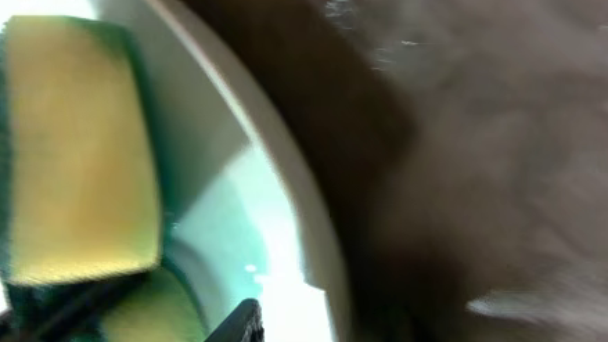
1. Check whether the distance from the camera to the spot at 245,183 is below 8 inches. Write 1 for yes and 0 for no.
1
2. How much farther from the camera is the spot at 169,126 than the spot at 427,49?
1.5 inches
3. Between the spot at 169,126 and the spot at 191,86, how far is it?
0.6 inches
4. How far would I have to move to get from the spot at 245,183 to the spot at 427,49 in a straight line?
2.0 inches
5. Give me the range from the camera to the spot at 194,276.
5.1 inches
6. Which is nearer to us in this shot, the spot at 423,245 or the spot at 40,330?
the spot at 423,245
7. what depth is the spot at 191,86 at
4.2 inches
